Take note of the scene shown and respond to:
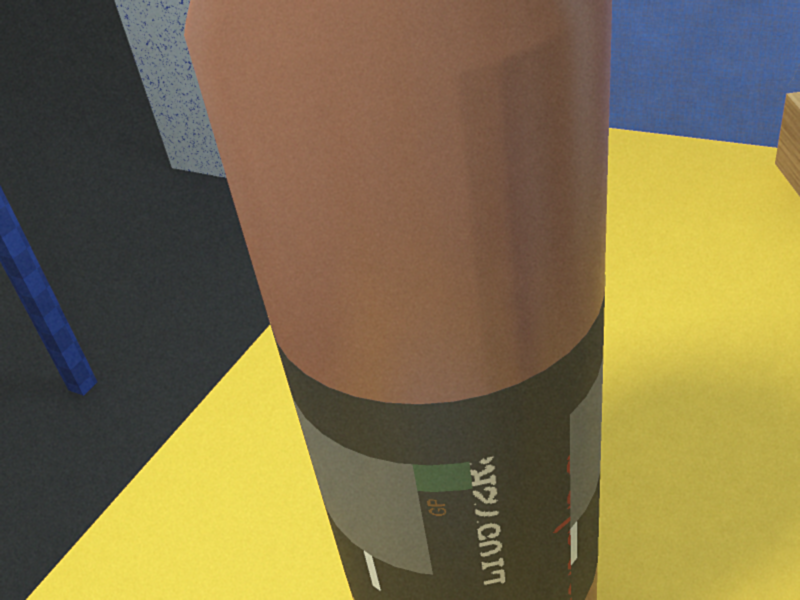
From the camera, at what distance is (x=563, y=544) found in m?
0.24

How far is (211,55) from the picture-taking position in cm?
15.9

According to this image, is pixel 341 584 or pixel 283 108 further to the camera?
pixel 341 584

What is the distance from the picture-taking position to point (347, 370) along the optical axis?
0.19m

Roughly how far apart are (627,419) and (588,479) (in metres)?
0.15

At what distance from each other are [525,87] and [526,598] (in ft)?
0.52

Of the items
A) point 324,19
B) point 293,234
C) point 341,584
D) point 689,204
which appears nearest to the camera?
point 324,19

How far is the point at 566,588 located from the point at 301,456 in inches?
6.46

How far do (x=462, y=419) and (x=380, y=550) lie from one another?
63 millimetres

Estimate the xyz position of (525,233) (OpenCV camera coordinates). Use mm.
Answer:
(25, -13, 170)

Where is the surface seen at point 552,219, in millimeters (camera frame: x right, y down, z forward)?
(31, -16, 172)

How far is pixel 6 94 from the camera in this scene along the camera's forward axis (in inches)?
111.68

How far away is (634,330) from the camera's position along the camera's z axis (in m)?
0.43

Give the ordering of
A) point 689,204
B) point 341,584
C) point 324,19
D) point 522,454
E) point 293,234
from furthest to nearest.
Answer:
point 689,204 → point 341,584 → point 522,454 → point 293,234 → point 324,19

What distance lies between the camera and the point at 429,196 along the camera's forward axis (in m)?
0.16

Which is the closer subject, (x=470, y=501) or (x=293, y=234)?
(x=293, y=234)

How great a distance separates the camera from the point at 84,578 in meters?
0.35

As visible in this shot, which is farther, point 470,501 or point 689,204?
point 689,204

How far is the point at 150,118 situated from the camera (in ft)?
8.37

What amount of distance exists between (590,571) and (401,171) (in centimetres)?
17.2

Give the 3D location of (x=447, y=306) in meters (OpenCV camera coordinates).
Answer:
(0.010, 0.001, 0.175)

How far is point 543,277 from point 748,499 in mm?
214

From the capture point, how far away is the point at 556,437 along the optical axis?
0.21 metres
